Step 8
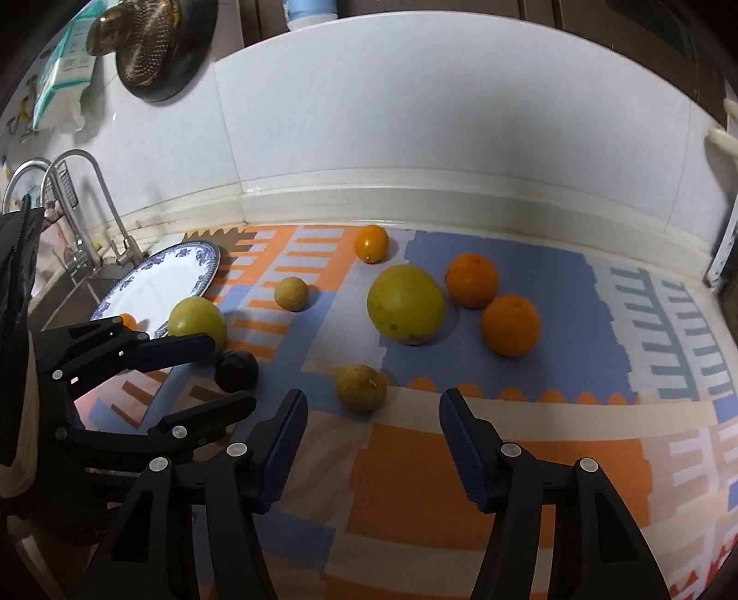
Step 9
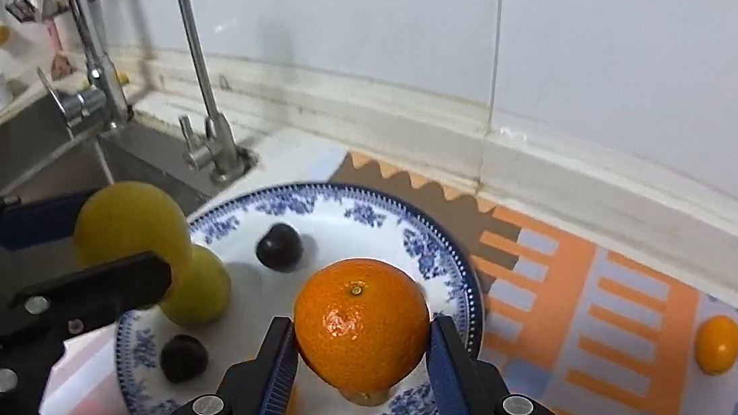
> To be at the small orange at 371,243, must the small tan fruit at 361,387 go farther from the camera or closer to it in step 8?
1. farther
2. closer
1
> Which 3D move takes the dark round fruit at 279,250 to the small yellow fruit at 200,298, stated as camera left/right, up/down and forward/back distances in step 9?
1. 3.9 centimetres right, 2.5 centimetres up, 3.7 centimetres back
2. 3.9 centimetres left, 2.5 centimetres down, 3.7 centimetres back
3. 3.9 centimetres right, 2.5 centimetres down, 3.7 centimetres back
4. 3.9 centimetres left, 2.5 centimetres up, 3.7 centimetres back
2
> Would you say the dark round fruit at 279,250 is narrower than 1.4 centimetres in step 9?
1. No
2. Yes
1
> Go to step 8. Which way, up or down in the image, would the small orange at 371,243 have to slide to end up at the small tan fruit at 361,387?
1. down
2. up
1
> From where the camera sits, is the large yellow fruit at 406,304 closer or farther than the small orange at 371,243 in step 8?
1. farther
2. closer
2
